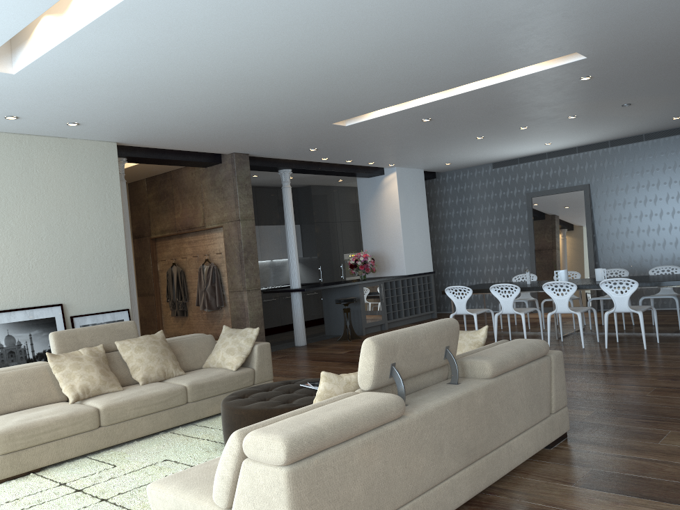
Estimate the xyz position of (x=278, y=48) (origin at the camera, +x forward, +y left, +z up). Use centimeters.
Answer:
(474, 48, 159)

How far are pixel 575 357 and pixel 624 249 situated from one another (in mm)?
4638

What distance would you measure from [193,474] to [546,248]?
985 centimetres

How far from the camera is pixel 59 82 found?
508 cm

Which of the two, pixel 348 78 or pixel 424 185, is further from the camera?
pixel 424 185

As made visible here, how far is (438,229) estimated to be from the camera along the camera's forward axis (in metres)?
13.3

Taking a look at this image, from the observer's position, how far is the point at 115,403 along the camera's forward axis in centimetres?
491

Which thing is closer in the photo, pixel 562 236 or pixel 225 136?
pixel 225 136

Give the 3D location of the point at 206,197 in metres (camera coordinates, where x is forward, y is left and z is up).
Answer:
(9.26, 2.00, 0.86)

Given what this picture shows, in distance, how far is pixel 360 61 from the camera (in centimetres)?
524

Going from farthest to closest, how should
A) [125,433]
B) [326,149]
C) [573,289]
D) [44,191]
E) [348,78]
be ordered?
[326,149] → [573,289] → [44,191] → [348,78] → [125,433]

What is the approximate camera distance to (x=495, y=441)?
3.39m

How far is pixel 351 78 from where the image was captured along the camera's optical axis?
18.8 feet

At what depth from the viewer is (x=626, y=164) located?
10641mm

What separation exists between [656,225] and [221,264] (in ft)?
23.7

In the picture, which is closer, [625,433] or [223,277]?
[625,433]

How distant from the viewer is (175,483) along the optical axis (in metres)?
2.83

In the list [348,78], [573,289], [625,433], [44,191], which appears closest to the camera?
[625,433]

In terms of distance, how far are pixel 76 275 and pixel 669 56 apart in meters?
6.59

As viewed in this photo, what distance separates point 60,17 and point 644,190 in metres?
9.47

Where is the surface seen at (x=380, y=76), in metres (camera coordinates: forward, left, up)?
(5.73, -0.38, 1.66)

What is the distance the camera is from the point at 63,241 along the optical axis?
22.6 ft

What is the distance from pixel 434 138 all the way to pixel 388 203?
2.84m
